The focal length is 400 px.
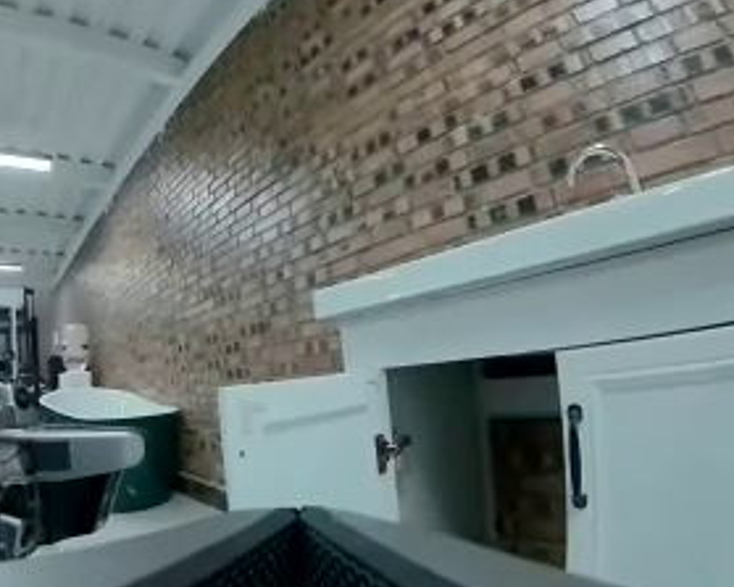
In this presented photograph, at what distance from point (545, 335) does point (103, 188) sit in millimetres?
4060

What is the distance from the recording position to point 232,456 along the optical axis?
1.353 feet

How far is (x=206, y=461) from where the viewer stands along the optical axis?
192.1 cm

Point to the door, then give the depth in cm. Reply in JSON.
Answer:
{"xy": [309, 446], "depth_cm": 49.8}

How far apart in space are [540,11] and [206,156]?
5.677ft

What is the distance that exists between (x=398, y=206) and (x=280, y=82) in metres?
0.896

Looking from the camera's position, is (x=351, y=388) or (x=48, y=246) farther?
(x=48, y=246)

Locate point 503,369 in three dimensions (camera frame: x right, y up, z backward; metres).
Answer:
(0.330, -0.179, -0.938)

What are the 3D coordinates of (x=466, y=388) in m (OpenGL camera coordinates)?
(0.238, -0.220, -0.923)

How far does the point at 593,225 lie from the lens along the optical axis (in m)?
0.415

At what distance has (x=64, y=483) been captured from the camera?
0.221 m

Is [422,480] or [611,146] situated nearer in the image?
[422,480]

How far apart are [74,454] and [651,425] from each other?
1.785 ft

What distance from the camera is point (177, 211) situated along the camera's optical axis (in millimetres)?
2231

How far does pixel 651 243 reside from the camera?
1.292ft

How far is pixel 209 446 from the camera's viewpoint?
6.267 feet

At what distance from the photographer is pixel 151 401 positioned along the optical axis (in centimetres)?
246.8

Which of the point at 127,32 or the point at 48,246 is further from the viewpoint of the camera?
the point at 48,246
